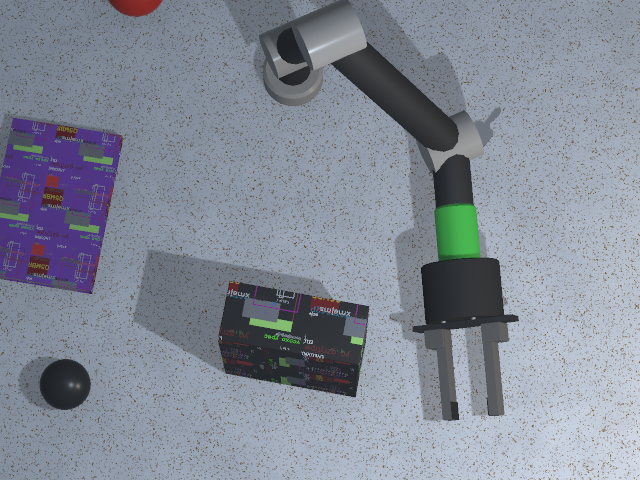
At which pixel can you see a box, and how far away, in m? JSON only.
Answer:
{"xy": [293, 338], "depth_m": 2.205}

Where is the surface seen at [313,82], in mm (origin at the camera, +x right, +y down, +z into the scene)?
(-7, -181, 2438)

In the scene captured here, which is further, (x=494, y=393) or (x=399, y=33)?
(x=399, y=33)

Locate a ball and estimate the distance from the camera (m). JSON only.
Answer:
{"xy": [65, 384], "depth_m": 2.329}

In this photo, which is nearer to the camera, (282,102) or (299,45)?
(299,45)

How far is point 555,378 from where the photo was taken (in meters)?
2.387

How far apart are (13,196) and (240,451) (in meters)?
0.392

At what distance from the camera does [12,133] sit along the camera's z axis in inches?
96.16

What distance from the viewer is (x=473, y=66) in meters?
2.480

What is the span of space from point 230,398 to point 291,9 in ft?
1.543

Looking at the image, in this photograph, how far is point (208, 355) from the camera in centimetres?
239.4

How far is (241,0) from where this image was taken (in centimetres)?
250.1

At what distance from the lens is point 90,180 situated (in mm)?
2428

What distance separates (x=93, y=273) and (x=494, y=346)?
0.475 meters

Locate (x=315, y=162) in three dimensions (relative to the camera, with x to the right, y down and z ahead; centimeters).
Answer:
(-0.5, -9.0, 245.1)

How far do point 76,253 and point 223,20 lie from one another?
33.1cm

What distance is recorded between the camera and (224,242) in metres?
2.427

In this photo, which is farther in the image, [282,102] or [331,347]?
[282,102]

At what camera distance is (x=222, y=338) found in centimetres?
220.5
